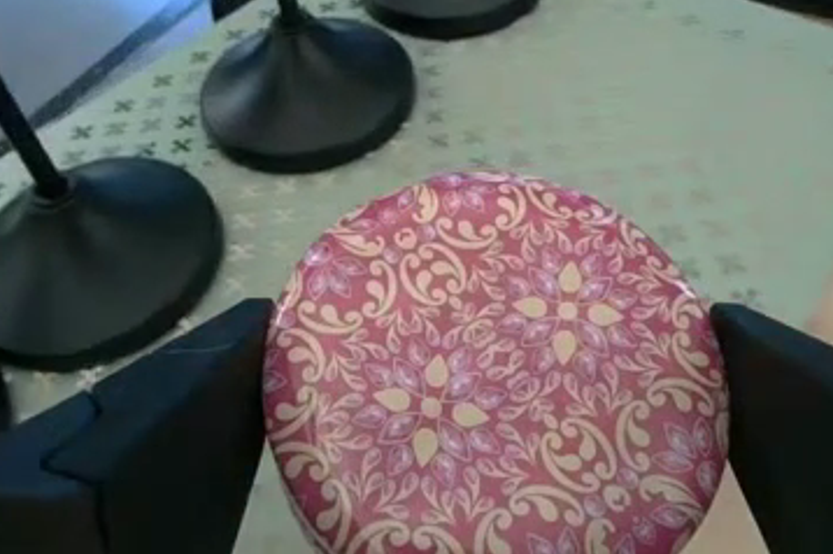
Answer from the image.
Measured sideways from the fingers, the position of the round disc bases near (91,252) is 89 millimetres to the left.
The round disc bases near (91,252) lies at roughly 181 millimetres from the camera.
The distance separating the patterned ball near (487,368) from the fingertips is 13 millimetres.
